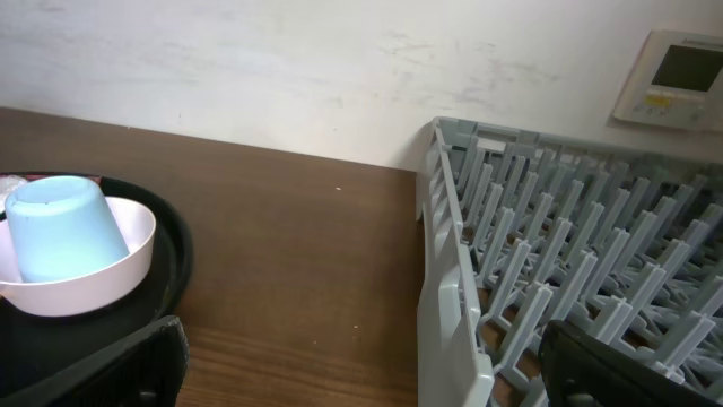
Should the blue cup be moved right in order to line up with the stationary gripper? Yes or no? yes
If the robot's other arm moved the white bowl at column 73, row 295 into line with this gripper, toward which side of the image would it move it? right
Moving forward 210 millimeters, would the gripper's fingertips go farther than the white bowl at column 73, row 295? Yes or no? yes
